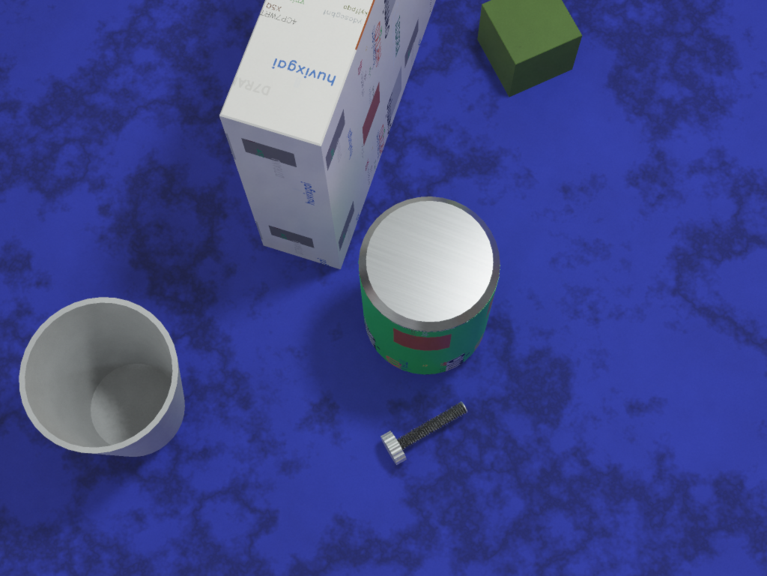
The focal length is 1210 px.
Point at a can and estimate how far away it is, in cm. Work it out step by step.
Pixel: (428, 283)
Endpoints: (360, 285), (496, 285)
Apparent size = 496 - 360 = 136 px
Real size ~ 7.0 cm
Depth = focal length * real size / apparent size = 1210 * 7.0 / 136 = 62.3 cm
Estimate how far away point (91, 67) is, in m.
0.786
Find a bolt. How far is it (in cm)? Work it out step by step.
Pixel: (419, 432)
Endpoints: (387, 451), (465, 406)
Apparent size = sqrt((465 - 387)**2 + (451 - 406)**2) = 90 px
Real size ~ 5.3 cm
Depth = focal length * real size / apparent size = 1210 * 5.3 / 90 = 71.3 cm
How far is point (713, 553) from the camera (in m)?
0.693
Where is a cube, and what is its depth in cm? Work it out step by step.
Pixel: (528, 41)
Endpoints: (486, 54), (571, 17)
Apparent size = sqrt((571 - 486)**2 + (54 - 17)**2) = 93 px
Real size ~ 6.0 cm
Depth = focal length * real size / apparent size = 1210 * 6.0 / 93 = 78.1 cm
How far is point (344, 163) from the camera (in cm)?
64.1
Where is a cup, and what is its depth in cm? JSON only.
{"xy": [103, 379], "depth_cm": 72.3}
